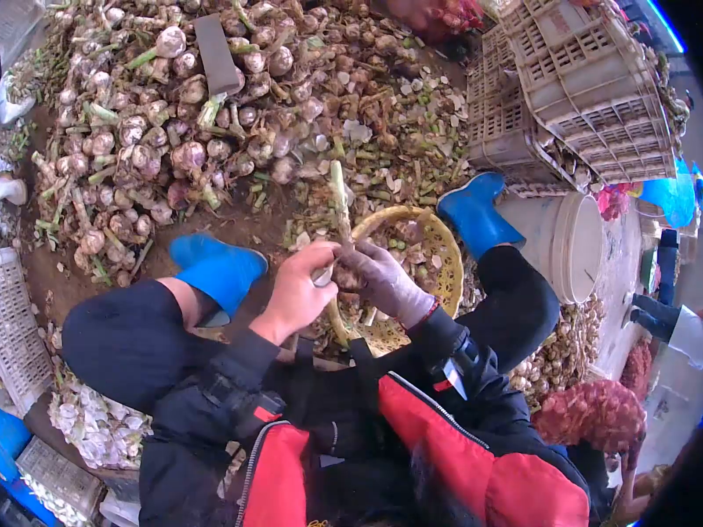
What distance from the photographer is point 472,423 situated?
264 mm

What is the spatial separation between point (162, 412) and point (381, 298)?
0.307 metres

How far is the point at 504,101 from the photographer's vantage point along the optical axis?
1.739ft

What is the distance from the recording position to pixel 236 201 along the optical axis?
0.563 m

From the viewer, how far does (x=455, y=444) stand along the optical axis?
18.9 centimetres

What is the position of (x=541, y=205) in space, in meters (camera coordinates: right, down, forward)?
(0.517, -0.148, 0.581)

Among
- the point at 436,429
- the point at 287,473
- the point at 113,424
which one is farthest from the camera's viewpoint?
the point at 113,424

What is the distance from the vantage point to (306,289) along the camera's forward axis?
0.980 ft

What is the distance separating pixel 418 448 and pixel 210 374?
0.233m

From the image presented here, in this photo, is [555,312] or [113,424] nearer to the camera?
[555,312]

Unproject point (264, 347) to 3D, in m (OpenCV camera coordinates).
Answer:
(-0.097, 0.096, 0.285)

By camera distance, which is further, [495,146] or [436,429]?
[495,146]

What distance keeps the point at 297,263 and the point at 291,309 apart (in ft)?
0.171

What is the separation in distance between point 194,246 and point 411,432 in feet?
1.674

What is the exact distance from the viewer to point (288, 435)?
19.8 centimetres

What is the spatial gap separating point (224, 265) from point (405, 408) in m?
0.383

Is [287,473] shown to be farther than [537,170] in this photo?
No

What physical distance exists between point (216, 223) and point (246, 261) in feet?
0.477

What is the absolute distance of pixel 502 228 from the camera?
0.557 meters

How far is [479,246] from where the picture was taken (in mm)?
559

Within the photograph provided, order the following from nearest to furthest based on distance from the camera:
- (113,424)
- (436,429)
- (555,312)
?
(436,429) → (555,312) → (113,424)

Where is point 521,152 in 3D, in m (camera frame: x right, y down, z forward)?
(0.430, -0.265, 0.527)

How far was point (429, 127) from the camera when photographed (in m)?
0.657
